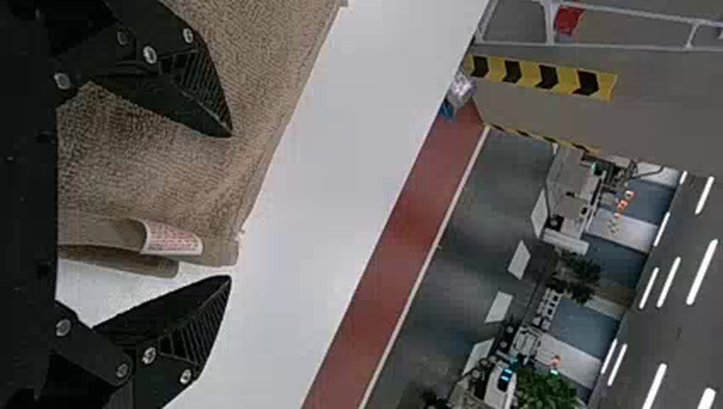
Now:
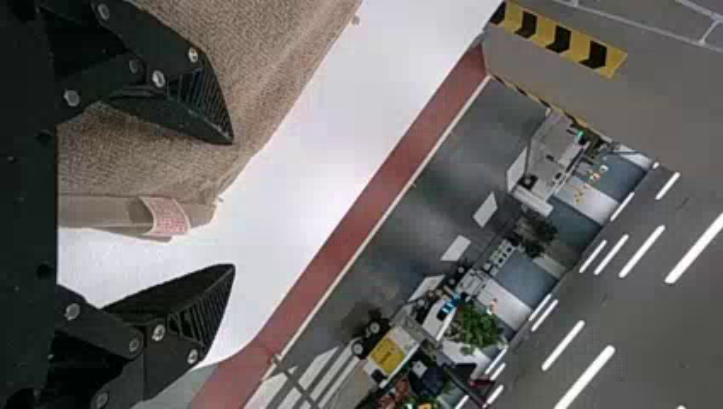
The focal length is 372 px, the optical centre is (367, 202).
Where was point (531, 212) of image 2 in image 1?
[567, 253]
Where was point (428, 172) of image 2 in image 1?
[450, 233]
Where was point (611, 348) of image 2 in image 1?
[710, 391]
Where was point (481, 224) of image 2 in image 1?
[518, 276]
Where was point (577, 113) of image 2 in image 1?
[585, 142]
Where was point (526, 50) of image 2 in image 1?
[517, 94]
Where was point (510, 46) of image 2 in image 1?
[501, 94]
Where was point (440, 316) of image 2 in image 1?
[501, 385]
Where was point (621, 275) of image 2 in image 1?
[688, 302]
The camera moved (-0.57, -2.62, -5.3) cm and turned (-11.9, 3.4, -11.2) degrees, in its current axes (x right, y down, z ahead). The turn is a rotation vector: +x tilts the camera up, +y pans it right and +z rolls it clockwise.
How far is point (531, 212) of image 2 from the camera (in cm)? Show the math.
Same point in image 1: (567, 253)
Lens distortion: small
With the camera's turn undone = (567, 253) rotated by (11.9, -3.4, 11.2) degrees = (531, 210)
Disparity in y = 210 − 212 = -2 px, too small to triangulate
Depth by eye ≈ 1348.9 cm
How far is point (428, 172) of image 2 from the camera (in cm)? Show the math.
Same point in image 1: (450, 233)
Lens distortion: small
With the camera's turn undone = (450, 233) rotated by (11.9, -3.4, 11.2) degrees = (427, 169)
Disparity in y = 169 − 172 = -3 px, too small to triangulate
Depth by eye ≈ 324.6 cm
